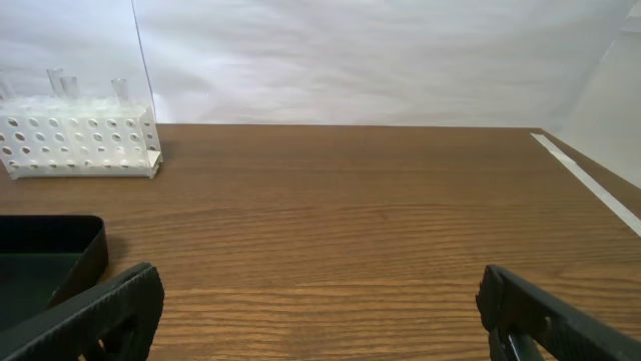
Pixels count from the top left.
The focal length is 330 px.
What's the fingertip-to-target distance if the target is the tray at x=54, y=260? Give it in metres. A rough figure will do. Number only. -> 0.34
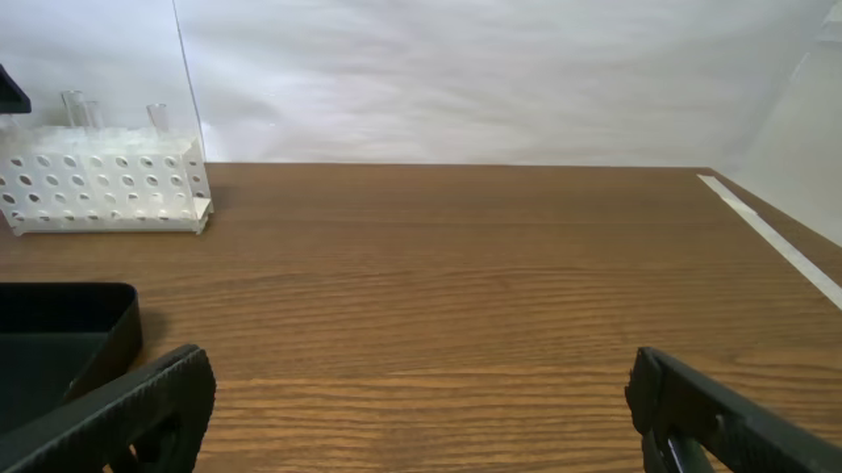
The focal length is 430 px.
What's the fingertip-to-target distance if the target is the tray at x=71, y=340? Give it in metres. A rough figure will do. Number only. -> 0.34
